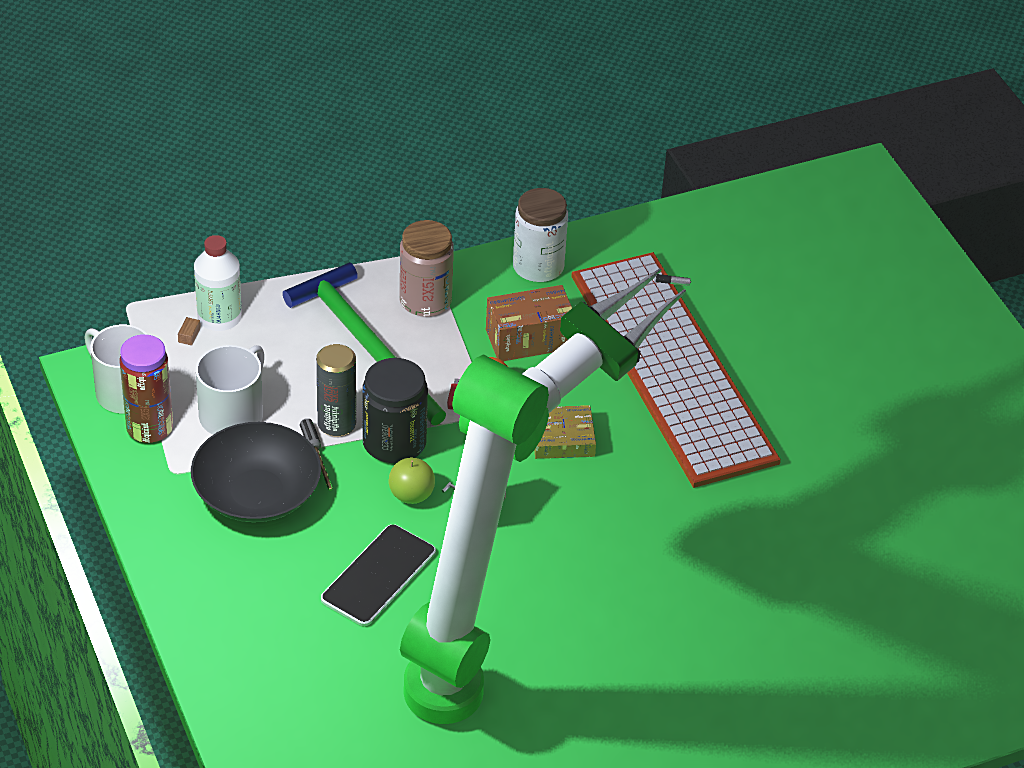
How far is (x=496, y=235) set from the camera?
4836 millimetres

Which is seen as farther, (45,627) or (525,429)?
(45,627)

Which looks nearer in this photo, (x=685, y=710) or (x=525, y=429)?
(x=525, y=429)

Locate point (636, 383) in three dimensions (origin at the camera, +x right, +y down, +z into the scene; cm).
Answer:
(17.4, -0.1, 358.7)

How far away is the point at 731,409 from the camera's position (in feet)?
11.672

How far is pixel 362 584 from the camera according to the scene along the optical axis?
3.323 metres

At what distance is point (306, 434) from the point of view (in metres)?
3.487

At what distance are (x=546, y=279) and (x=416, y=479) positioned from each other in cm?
46.9

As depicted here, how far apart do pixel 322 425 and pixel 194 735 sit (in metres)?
0.523

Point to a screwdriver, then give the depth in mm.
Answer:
(315, 441), 3476 mm

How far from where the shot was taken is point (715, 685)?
3244 millimetres

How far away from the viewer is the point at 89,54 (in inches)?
202.91

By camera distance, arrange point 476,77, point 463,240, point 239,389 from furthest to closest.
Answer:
point 476,77 > point 463,240 > point 239,389

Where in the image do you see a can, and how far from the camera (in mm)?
[336, 390], 3436 mm

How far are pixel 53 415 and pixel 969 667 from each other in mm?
1850

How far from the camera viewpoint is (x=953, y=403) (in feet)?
11.820

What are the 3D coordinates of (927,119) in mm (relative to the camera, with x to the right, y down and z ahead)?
(764, -486, 4724)

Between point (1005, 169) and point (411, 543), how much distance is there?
1730 mm

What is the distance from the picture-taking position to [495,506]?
300.5cm
